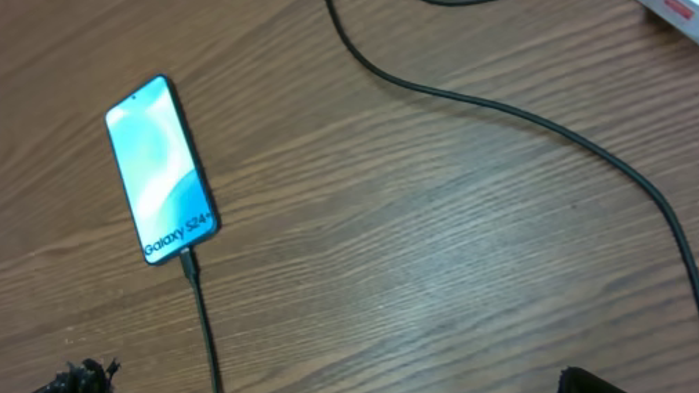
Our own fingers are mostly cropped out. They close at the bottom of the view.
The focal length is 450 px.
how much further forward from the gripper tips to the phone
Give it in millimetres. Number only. 314
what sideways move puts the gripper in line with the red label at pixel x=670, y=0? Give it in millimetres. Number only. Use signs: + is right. +182
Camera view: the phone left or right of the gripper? left
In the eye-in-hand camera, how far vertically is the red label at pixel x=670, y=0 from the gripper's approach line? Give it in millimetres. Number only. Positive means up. +83
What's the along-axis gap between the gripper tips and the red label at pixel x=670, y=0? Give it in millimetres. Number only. 205
